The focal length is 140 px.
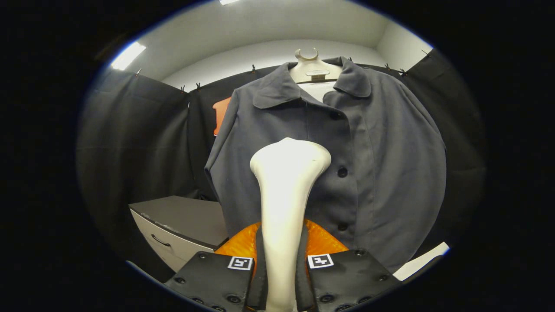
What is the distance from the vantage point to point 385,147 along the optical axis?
183 millimetres

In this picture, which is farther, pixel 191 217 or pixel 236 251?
pixel 191 217

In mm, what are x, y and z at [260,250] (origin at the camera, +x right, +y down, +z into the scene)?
(-14, 70, 79)

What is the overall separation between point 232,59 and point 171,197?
187.3cm

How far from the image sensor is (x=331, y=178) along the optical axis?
196 millimetres

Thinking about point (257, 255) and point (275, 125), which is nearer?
point (257, 255)

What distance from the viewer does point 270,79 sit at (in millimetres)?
252

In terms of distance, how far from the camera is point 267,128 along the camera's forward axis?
0.762 ft

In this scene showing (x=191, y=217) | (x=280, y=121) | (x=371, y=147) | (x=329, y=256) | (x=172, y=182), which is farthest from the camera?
(x=172, y=182)

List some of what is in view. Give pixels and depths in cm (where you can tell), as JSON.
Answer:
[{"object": "white strip", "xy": [422, 260]}, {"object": "dark grey buttoned shirt", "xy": [381, 156], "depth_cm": 18.3}, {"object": "white garment steamer", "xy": [285, 186]}, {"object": "pale mannequin form", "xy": [313, 69], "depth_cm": 24.8}, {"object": "low cabinet", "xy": [182, 225], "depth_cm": 29.1}]

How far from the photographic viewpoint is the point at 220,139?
23.5 centimetres

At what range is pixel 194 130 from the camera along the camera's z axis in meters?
1.03

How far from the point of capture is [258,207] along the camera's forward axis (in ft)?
0.71

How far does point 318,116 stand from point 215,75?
5.861 feet

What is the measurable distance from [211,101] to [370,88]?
1.18 meters

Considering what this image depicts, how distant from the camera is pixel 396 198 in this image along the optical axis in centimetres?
16.4

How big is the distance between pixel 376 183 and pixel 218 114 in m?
1.13

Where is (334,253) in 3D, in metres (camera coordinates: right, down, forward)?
(0.032, 0.063, 0.063)
